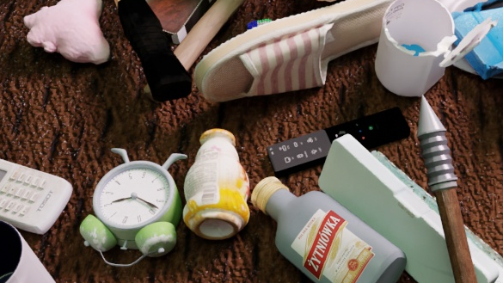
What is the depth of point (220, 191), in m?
0.744
